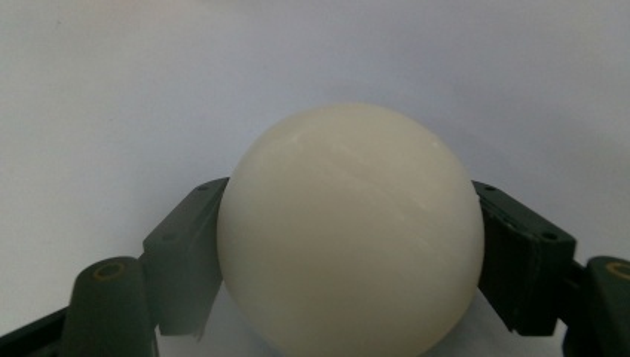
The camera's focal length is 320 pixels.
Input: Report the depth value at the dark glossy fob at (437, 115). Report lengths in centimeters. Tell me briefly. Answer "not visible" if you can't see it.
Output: not visible
Input: is there a cream-white ball here
Output: Yes.
